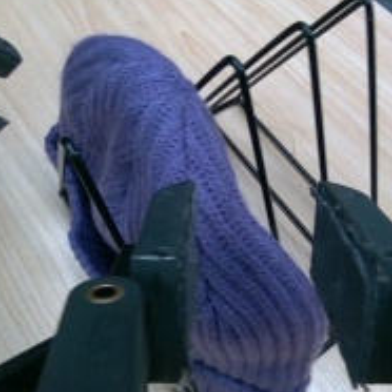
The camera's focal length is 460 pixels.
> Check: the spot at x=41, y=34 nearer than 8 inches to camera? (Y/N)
N
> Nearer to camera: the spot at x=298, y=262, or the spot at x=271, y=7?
the spot at x=298, y=262
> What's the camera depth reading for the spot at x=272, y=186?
13.2 inches
